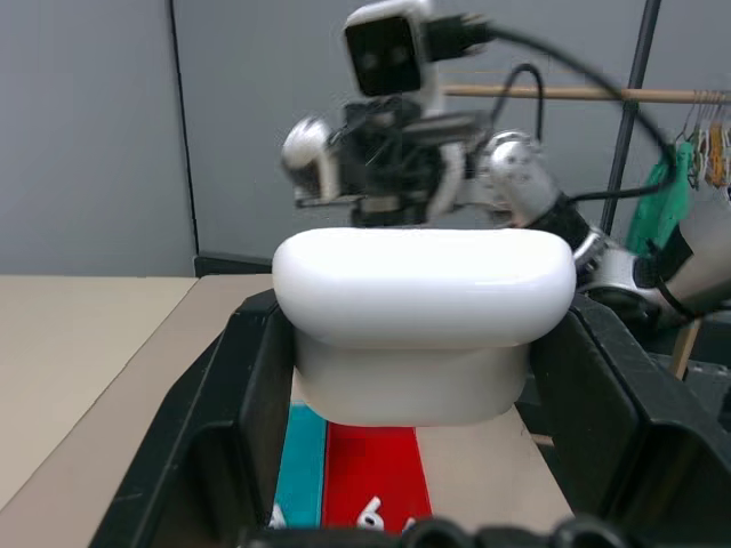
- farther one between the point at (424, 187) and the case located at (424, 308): point at (424, 187)
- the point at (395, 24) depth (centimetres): 23
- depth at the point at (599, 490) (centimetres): 7
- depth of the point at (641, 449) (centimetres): 6
